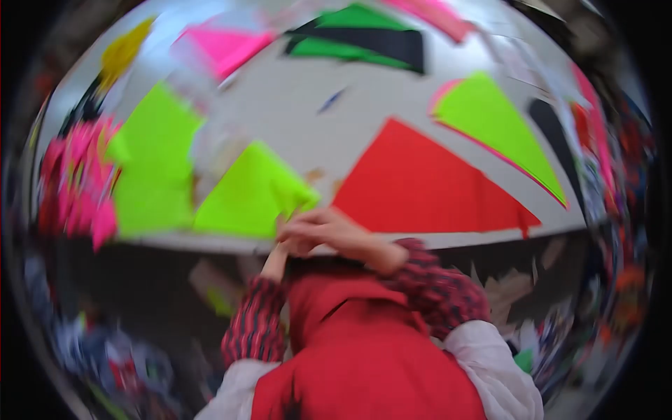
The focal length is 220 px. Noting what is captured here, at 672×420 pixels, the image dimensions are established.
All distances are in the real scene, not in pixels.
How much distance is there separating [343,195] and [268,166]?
218mm

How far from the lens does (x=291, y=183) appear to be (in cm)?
52.8

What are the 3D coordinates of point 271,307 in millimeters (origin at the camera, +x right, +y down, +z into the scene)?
(-121, 203, 384)

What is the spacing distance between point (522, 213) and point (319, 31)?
3.416ft

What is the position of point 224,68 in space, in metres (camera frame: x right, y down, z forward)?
(-0.366, -0.464, 0.557)

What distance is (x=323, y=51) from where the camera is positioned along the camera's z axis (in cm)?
58.7

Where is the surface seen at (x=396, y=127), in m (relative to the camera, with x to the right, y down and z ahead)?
(0.186, -0.226, 0.586)

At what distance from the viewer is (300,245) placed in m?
0.316

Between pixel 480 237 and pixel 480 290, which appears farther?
pixel 480 237

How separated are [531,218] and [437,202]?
1.803 ft

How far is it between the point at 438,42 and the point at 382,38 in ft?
0.924

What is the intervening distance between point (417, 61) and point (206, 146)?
2.518 ft

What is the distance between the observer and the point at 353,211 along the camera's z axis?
1.974ft

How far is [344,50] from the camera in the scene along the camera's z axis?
0.591m

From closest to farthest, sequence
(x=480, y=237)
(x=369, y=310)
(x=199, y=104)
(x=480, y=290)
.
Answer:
(x=480, y=290), (x=369, y=310), (x=199, y=104), (x=480, y=237)

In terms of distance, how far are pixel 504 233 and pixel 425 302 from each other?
1.955 ft

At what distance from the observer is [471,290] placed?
27.1cm

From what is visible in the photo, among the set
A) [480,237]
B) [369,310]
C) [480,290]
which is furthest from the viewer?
[480,237]

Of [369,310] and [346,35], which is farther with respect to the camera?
[346,35]

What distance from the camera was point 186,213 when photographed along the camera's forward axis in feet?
1.818

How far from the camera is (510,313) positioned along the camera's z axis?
1431mm

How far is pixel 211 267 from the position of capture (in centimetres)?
131.1

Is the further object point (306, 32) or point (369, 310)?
point (306, 32)
